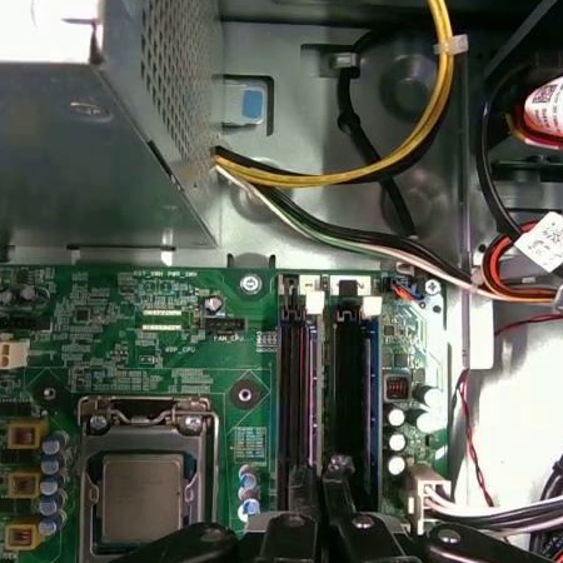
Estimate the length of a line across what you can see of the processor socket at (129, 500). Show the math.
True span ≈ 3.1 cm
Edges: (99, 500), (183, 500)
Span in the image = 183 - 99 = 84 px
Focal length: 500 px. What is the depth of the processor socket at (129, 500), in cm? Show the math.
Depth = focal length * true span / span in the image = 500 * 3.1 / 84 = 18.5 cm
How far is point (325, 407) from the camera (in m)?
0.188
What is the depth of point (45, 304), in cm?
19.3
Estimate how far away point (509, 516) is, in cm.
15.3
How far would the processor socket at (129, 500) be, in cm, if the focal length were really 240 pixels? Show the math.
Depth = focal length * true span / span in the image = 240 * 3.1 / 84 = 8.9 cm
